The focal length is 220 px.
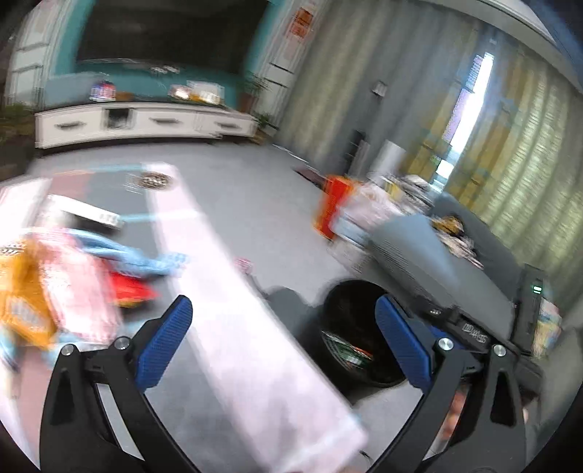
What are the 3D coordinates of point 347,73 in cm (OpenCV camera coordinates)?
(67.1, -169.5, 184.4)

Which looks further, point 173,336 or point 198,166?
point 198,166

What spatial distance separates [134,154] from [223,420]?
1.782m

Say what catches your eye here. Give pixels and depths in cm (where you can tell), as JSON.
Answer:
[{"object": "white box", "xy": [91, 215], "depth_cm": 25.4}, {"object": "pink packet", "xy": [80, 291]}, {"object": "red wrapper", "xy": [131, 289], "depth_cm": 20.8}, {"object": "white TV cabinet", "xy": [146, 122], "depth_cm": 138.9}, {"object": "blue cloth", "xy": [124, 255], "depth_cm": 21.2}, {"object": "orange packet", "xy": [22, 302]}]

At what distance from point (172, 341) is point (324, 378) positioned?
235mm

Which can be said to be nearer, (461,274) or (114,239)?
(114,239)

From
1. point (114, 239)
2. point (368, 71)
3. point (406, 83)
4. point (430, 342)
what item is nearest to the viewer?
point (430, 342)

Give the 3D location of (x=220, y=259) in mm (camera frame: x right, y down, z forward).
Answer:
(-100, 41, 346)

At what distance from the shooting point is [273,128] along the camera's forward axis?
8.457 feet

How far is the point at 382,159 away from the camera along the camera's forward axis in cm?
161.8

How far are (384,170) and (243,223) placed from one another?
1.213 meters

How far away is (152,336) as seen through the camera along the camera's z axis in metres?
0.069

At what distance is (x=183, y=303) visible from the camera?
97 mm

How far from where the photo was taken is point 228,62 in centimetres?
166.1

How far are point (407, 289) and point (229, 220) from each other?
0.884 meters

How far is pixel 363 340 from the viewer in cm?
44.7

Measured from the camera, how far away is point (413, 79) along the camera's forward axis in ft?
4.526

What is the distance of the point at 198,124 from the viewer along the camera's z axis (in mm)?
1725
